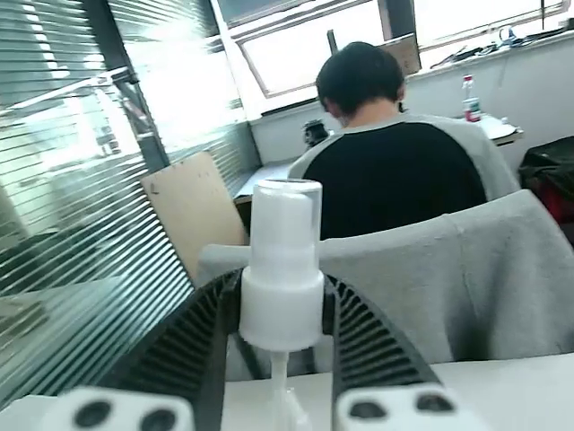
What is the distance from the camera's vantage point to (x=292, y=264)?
0.117m

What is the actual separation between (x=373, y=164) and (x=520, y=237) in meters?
0.331

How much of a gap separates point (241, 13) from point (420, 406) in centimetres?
248.2

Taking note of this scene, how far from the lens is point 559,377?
482 millimetres

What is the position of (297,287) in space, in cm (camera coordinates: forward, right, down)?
(11.7, 0.1, 2.1)

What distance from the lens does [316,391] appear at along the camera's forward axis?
55.8 centimetres

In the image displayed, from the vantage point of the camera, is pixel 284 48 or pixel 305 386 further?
pixel 284 48

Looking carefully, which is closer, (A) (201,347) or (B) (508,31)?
(A) (201,347)

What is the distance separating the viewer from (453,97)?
2.125 metres

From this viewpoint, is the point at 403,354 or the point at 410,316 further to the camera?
the point at 410,316

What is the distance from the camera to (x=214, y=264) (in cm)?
58.3

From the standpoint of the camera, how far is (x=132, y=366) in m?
0.085

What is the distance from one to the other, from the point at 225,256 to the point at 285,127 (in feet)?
5.678

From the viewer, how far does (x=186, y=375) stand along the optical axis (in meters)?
0.086

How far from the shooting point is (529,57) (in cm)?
206.5

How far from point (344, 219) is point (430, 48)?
1798 millimetres

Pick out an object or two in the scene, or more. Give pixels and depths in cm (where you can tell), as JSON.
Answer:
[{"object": "cluttered desk", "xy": [502, 130]}, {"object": "grey-draped chair", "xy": [466, 270], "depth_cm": 52.1}, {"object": "bright window", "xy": [305, 45]}]

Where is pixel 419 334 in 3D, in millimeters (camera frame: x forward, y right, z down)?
(559, 171, 164)
